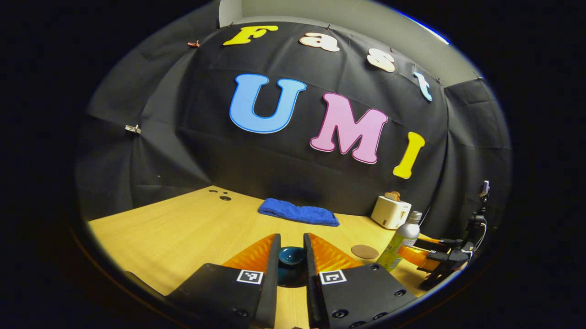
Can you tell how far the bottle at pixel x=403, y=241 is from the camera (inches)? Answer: 7.7 in
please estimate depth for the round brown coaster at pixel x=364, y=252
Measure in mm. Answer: 351 mm
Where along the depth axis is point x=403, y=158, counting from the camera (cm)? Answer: 71.7 cm
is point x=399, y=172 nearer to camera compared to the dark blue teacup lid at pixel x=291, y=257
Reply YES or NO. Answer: NO
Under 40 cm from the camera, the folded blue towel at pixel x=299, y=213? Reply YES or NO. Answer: NO
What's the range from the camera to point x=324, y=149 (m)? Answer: 0.701 m
